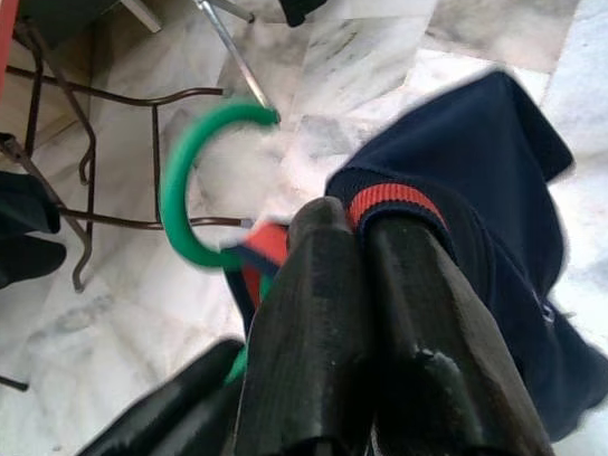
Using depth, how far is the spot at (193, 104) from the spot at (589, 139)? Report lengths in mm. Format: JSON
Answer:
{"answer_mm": 1032}
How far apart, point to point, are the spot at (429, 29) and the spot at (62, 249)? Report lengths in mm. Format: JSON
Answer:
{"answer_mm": 938}
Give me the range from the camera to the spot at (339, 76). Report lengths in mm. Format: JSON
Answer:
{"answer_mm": 1153}
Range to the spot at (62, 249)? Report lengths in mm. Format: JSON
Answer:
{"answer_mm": 769}
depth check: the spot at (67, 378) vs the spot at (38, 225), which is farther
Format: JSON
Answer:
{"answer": "spot at (67, 378)"}
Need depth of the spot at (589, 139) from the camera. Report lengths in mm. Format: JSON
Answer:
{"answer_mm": 844}
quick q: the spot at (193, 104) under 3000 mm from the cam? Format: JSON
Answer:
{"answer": true}
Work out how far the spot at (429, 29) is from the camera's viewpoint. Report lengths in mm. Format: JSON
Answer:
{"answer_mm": 1078}
